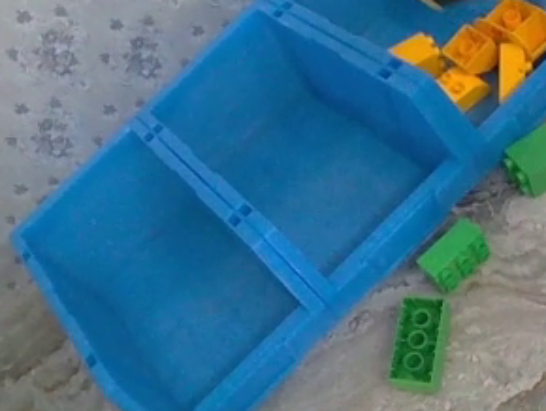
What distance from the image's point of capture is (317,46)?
1.968 ft

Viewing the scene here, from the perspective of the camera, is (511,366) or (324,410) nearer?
(511,366)

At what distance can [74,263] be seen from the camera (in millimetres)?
655

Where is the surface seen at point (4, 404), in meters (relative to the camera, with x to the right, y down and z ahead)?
(-0.252, 0.186, 0.681)

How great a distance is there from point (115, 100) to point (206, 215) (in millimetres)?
146

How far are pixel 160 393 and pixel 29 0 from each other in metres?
0.34

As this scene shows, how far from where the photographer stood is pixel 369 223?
0.61 meters

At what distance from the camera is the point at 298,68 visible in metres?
0.69

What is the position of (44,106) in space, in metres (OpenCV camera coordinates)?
(-0.213, -0.092, 0.675)

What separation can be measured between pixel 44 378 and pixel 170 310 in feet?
0.46

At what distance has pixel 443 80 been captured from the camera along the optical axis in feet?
2.06

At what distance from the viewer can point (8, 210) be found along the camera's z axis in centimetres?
71.5

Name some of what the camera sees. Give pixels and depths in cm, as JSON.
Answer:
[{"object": "bin", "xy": [328, 147], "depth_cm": 67.1}]

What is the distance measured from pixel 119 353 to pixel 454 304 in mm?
256

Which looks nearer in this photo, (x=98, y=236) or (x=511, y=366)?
(x=511, y=366)

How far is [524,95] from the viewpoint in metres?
0.56

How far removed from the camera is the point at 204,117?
0.67 metres

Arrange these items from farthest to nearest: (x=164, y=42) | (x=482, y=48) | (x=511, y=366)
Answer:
(x=164, y=42) → (x=482, y=48) → (x=511, y=366)
